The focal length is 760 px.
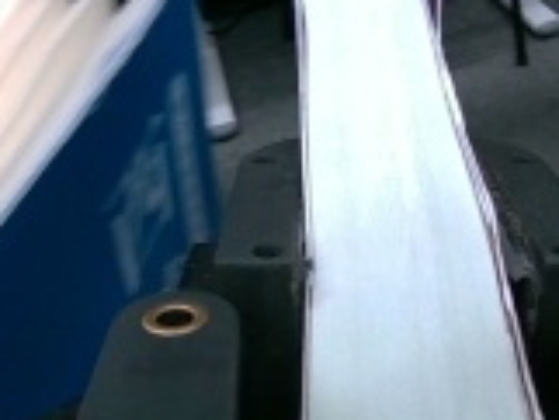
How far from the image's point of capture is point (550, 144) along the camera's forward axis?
4.708 feet

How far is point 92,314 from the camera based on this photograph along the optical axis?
118 mm

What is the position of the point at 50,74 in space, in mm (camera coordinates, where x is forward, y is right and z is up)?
(118, -35, 21)

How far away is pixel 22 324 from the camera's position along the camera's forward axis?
3.87 inches

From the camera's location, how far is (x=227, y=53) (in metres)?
1.957

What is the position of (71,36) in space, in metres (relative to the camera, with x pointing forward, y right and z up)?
(0.128, -0.034, 0.029)

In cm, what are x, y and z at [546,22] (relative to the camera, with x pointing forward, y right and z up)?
(170.5, 62.0, 43.3)

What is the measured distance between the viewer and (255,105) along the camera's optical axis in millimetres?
1758

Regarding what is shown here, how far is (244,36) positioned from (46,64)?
1.940 meters

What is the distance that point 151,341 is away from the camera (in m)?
0.071

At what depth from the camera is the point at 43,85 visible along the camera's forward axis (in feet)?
0.381

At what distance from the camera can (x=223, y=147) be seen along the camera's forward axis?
1658mm

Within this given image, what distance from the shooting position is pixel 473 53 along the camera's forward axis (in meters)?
1.720
